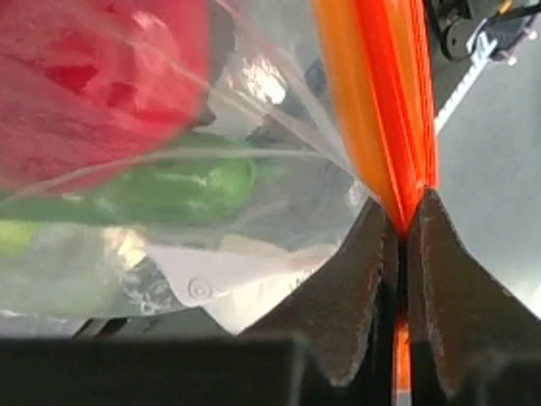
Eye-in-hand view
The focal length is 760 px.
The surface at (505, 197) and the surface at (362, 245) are 0.660 m apart.
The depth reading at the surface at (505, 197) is 0.734 m.
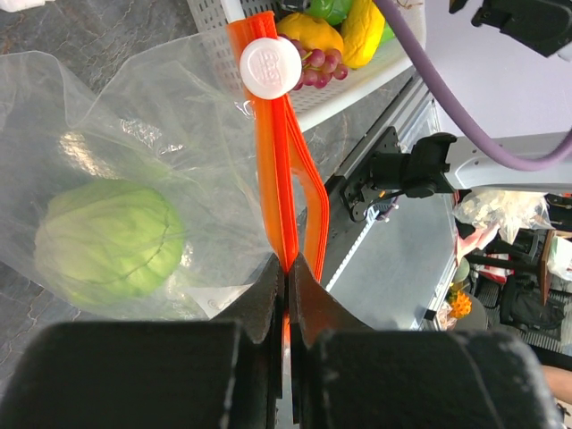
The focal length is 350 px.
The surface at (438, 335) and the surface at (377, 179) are 0.580 m apart.
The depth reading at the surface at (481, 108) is 0.751 m.
